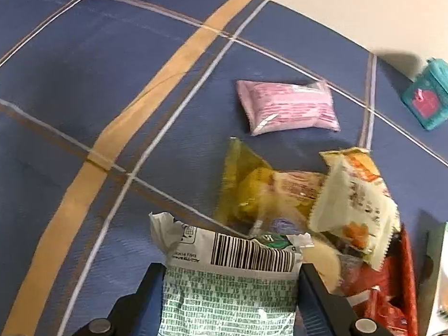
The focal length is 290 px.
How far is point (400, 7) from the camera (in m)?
0.332
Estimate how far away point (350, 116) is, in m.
0.331
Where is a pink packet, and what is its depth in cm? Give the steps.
Pixel: (271, 105)
Endpoints: (287, 83), (289, 129)
Size in the image = √((289 − 287)² + (129 − 83)²) = 46 px
Real size ≈ 4.6 cm
Distance from the camera = focal length × real size ÷ size in the image = 290 × 4.6 ÷ 46 = 29.0 cm
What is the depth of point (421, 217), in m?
0.299
